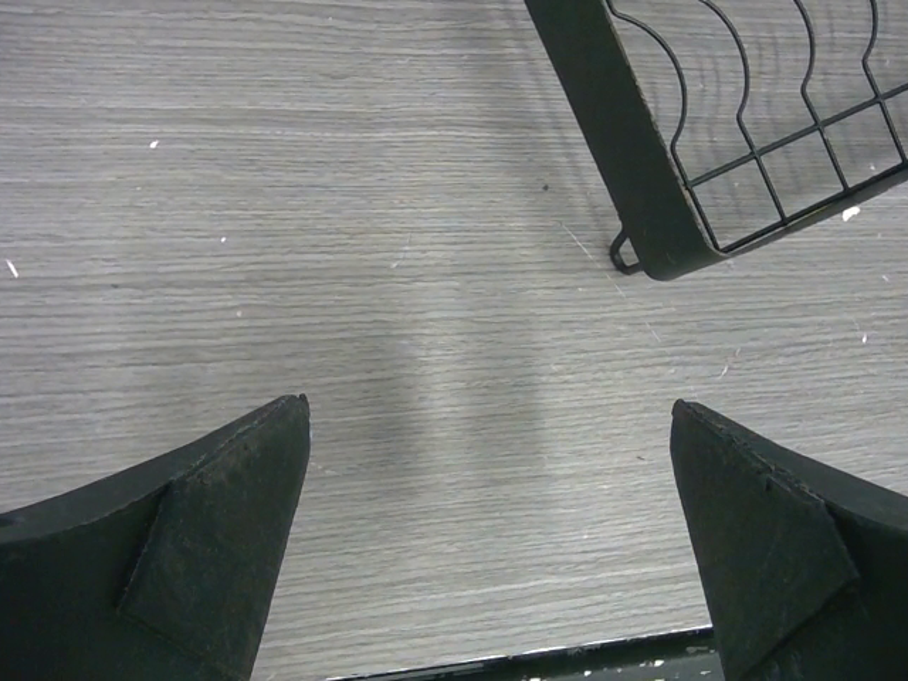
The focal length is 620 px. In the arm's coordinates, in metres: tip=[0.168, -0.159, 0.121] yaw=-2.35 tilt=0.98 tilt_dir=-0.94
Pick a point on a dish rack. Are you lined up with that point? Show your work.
Dish rack: at (762, 107)
Where the gripper would land if it went straight down: (429, 409)
Gap right in the image ~ 0.158 m
Gap up in the image ~ 0.143 m
Image right, in the arm's axes = (cos(yaw), sin(yaw)) = (cos(-2.35), sin(-2.35)) = (-0.703, -0.711)
Image up, in the arm's axes = (-sin(yaw), cos(yaw)) = (0.711, -0.703)
Move = gap right * image right + gap up * image up = 0.158 * (-0.703, -0.711) + 0.143 * (0.711, -0.703) = (-0.009, -0.213) m
New position = tip + move = (0.168, -0.159) + (-0.009, -0.213) = (0.159, -0.372) m
Length of the move = sqrt((-0.009)**2 + (-0.213)**2) = 0.213 m
Lined up (within 0.02 m)? 0.213 >= 0.02, so no
